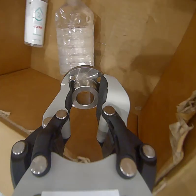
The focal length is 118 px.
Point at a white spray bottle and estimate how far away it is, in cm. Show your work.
Position in the image: (35, 21)
Edge pixels: (25, 7), (47, 8)
Size in pixels = √((47 − 25)² + (8 − 7)²) = 22 px
Physical size ≈ 4.0 cm
Depth = focal length × physical size / size in pixels = 118 × 4.0 / 22 = 21.5 cm
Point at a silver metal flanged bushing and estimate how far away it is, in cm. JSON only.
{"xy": [83, 98], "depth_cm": 14.1}
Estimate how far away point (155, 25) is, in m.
0.179
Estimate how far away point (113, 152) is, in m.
0.067
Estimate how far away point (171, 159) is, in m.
0.085
